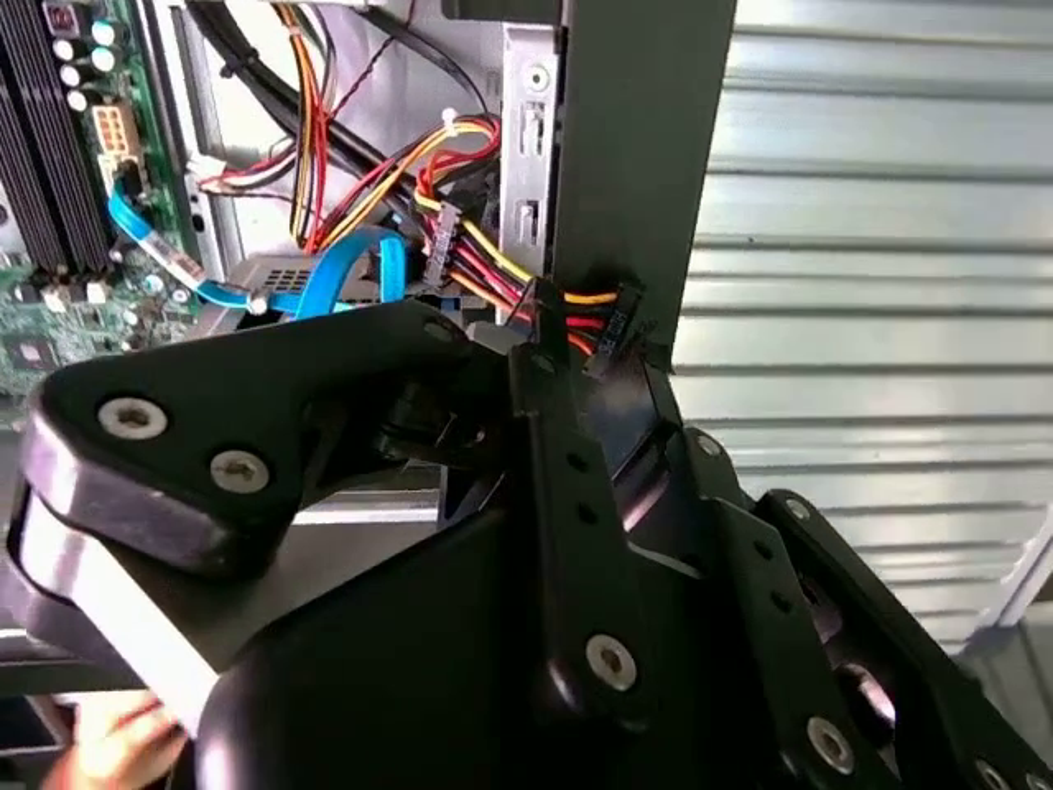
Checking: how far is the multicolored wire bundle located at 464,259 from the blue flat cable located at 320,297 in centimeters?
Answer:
Approx. 3.8 centimeters.
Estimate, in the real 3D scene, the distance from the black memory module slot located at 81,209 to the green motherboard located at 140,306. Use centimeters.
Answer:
Approx. 5.2 centimeters.
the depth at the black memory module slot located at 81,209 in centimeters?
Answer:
Approx. 29.0 centimeters.
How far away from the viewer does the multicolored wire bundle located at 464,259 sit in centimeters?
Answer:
Approx. 16.8 centimeters.
